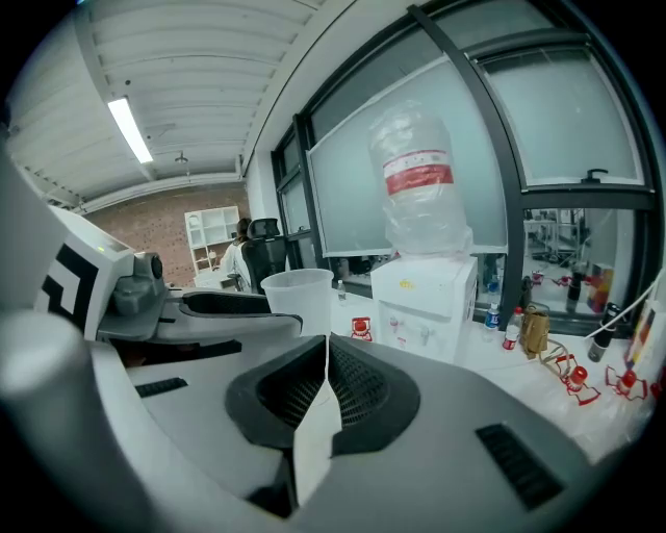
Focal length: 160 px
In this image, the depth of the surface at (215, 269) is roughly 8.3 ft.
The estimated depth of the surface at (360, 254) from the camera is 4.6 ft.
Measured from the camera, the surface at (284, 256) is 5.5 ft away.
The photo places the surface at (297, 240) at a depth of 8.1 ft.
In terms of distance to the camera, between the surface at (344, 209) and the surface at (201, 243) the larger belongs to the surface at (201, 243).
